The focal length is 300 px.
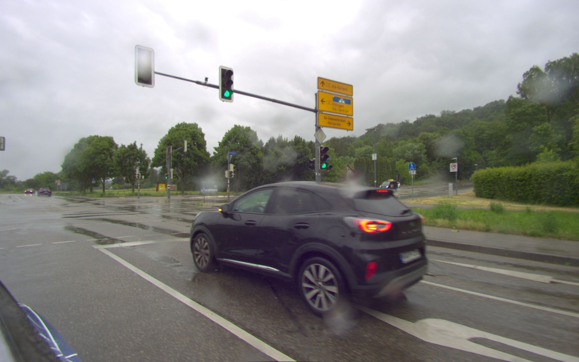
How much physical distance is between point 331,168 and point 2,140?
5224 cm

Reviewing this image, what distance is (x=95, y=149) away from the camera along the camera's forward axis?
183 ft

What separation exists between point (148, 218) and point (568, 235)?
50.4 feet

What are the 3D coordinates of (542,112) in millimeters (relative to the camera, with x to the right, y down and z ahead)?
(62794, -15949, 73427)

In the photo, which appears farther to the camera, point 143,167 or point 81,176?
point 81,176

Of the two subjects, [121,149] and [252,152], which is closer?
[252,152]

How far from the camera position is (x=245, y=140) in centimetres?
4891

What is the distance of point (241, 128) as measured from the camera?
165 ft

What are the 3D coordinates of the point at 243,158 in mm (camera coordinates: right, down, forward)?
(-6702, -3324, 48161)

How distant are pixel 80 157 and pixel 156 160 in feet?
84.2

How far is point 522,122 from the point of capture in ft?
236

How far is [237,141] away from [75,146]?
40.2 metres

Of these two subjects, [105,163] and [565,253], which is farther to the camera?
[105,163]

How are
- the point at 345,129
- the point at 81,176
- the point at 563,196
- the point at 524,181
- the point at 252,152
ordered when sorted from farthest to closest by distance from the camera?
the point at 81,176 → the point at 252,152 → the point at 524,181 → the point at 563,196 → the point at 345,129

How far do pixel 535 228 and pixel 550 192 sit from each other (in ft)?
47.8

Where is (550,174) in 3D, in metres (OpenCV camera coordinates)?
(16.40, -0.34, 18.62)

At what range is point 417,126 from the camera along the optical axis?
24143mm

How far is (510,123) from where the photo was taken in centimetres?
7284

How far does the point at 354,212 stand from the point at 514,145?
9217cm

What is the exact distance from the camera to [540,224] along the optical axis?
28.5 ft

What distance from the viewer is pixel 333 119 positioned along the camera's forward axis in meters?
15.3

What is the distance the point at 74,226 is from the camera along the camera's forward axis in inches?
458

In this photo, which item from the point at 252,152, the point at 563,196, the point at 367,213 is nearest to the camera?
the point at 367,213
